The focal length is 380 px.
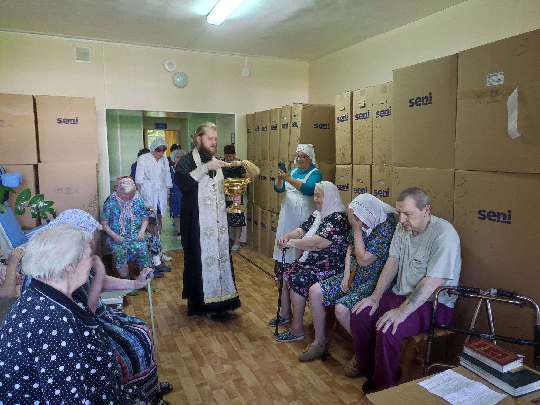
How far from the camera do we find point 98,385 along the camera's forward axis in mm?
1381

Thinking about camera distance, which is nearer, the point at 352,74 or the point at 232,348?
the point at 232,348

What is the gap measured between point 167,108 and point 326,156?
2.36m

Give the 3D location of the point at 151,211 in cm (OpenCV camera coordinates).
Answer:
(-132, 10, 421)

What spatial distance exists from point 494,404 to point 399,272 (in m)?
1.07

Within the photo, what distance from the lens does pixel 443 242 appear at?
210 cm

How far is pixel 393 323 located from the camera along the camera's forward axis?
2.09 m

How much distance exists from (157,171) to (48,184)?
1.27 metres

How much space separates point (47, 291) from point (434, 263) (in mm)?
1854

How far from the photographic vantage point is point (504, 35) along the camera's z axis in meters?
3.20

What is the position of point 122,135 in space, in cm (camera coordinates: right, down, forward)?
(-244, -110, 624)

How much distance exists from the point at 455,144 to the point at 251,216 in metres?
3.83

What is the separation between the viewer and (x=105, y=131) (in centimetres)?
487

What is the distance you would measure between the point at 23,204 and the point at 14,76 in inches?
63.7

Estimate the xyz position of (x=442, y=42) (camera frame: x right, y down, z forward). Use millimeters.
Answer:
(1714, -1590, 3756)

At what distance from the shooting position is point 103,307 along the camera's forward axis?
2057 mm

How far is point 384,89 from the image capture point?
3.19 meters

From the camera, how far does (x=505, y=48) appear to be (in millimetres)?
1925

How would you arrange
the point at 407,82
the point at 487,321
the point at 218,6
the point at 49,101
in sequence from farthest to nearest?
1. the point at 49,101
2. the point at 218,6
3. the point at 407,82
4. the point at 487,321

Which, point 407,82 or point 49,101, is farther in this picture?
point 49,101

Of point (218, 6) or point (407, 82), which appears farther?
point (218, 6)

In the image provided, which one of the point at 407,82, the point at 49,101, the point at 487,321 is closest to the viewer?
the point at 487,321

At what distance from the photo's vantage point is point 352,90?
499cm
